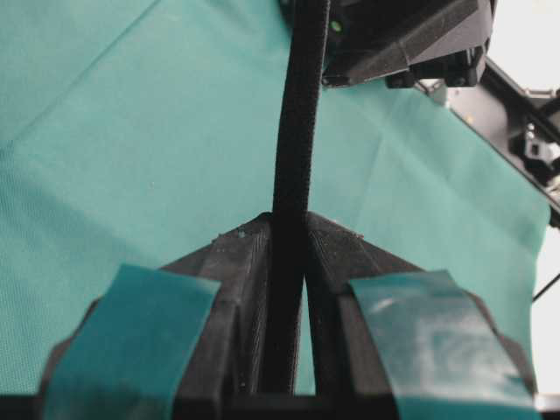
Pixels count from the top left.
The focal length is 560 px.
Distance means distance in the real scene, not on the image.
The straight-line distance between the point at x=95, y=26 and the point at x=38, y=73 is 71 millimetres.
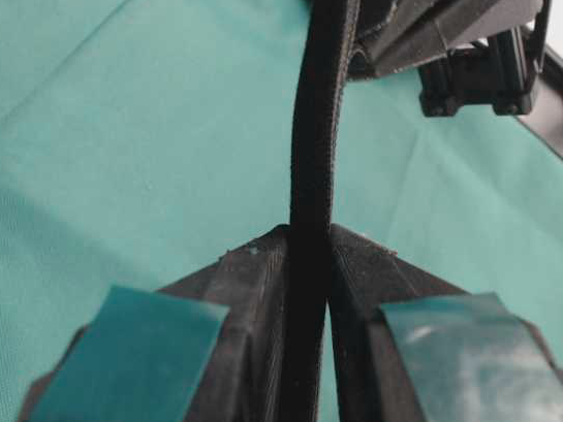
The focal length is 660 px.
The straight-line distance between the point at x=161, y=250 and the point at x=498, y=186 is 355 millimetres.
